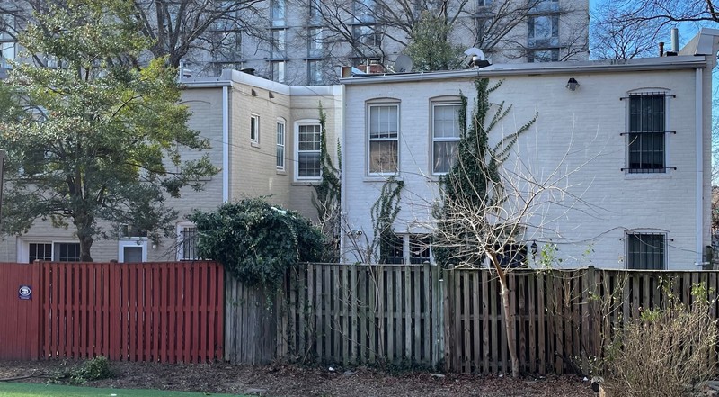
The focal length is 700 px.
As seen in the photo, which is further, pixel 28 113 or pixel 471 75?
pixel 471 75

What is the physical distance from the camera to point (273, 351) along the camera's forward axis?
35.4ft

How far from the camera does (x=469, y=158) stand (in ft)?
52.4

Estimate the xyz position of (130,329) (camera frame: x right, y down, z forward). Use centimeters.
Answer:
(-364, 208, 1114)

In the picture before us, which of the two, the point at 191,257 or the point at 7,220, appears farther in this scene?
the point at 191,257

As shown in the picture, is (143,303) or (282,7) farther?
(282,7)

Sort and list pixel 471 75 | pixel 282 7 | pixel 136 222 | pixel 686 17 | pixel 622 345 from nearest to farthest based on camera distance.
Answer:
1. pixel 622 345
2. pixel 136 222
3. pixel 471 75
4. pixel 686 17
5. pixel 282 7

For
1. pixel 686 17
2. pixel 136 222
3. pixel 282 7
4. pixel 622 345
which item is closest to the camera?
pixel 622 345

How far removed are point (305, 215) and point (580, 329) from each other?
1263 centimetres

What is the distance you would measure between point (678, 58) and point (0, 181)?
13216mm

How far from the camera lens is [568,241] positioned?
50.9 ft

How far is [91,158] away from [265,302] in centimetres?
422

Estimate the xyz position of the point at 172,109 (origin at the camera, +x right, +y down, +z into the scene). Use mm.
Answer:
(-3581, -1700, 13367)

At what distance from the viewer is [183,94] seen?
742 inches

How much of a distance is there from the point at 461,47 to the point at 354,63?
1661 cm

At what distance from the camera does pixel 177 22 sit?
30.6 metres

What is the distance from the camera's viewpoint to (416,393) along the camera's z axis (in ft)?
30.1

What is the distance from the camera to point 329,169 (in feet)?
61.2

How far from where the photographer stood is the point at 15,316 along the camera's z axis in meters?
11.4

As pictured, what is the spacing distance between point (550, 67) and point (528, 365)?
7.91m

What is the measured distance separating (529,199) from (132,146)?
7.57 m

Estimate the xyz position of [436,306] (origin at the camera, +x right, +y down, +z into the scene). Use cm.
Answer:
(113, 159, 1031)

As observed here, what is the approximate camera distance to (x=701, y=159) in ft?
48.6
